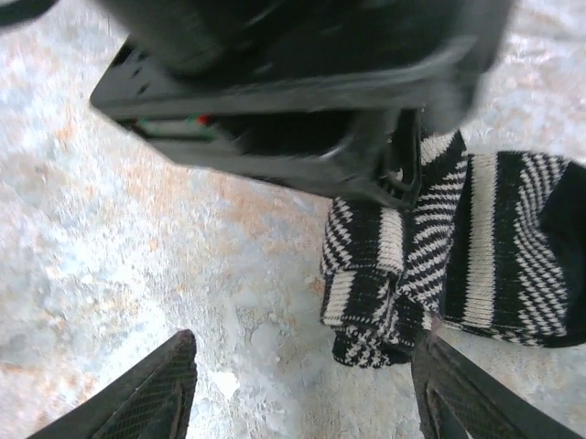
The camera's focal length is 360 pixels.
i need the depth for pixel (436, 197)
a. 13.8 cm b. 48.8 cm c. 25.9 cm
a
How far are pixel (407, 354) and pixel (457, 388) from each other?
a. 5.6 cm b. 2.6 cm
a
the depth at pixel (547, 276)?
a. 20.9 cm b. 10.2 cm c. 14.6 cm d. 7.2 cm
c
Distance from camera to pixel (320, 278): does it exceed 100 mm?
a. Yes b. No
a
